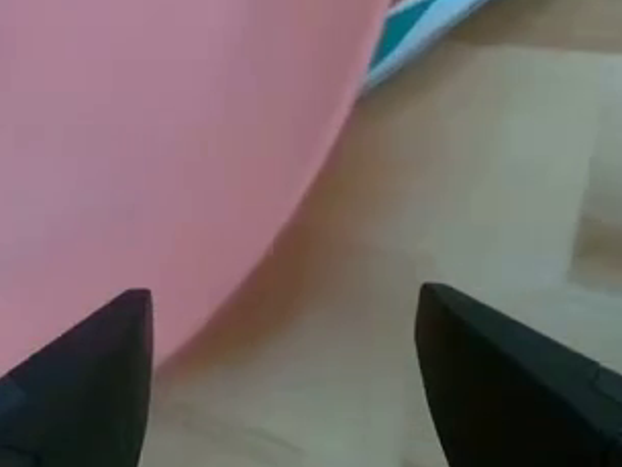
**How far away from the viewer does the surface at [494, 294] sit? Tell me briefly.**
Somewhere near 5.4 inches.

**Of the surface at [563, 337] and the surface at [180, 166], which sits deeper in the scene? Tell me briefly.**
The surface at [180, 166] lies farther out.

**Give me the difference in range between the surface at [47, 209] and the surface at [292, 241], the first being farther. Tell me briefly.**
I'd say 0.9 inches.

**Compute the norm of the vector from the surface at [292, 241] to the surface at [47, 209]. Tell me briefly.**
About 2.9 inches apart.

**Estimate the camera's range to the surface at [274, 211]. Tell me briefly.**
Roughly 4.9 inches from the viewpoint.

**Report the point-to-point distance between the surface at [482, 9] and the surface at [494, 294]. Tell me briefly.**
It's about 2.3 inches.

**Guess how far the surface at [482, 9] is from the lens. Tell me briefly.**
The camera is 5.4 inches from the surface at [482, 9].

